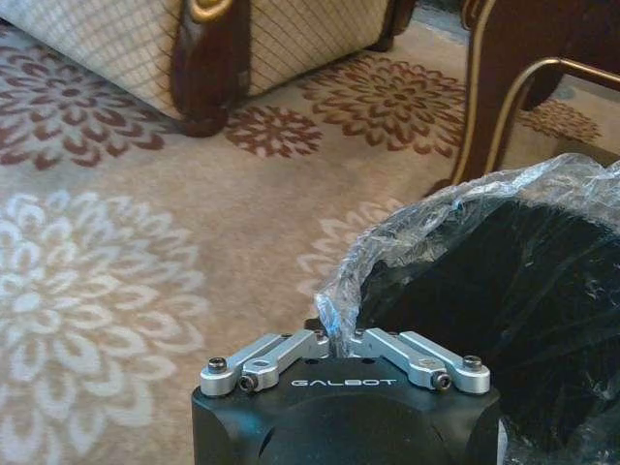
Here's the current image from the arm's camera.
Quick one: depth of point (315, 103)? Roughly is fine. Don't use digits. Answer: Nine hundred eighty millimetres.
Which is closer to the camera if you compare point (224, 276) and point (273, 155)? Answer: Point (224, 276).
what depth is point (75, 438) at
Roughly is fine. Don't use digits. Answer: Three hundred ninety millimetres.
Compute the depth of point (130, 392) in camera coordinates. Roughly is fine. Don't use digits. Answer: Four hundred twenty-eight millimetres.
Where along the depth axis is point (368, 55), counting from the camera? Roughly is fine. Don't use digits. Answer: One thousand two hundred sixty-three millimetres.
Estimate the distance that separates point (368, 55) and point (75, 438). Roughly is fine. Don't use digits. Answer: One thousand two hundred sixty-eight millimetres.
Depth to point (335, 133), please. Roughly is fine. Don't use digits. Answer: Eight hundred ninety millimetres.
